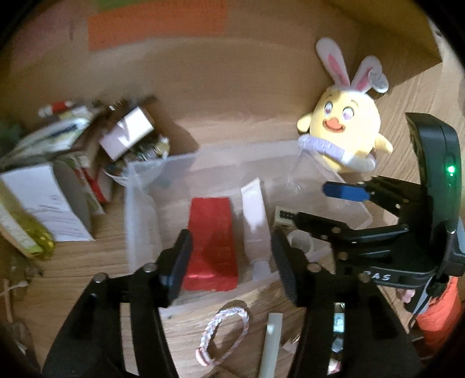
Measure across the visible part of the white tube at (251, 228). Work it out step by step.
Actual size ~ 3.2 cm
Edge pixels: (243, 229), (268, 228)
Size in the image = sqrt((268 - 243)**2 + (229 - 228)**2) = 25 px
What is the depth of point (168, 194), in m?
0.233
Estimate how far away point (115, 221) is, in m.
0.211
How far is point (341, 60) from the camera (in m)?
0.231
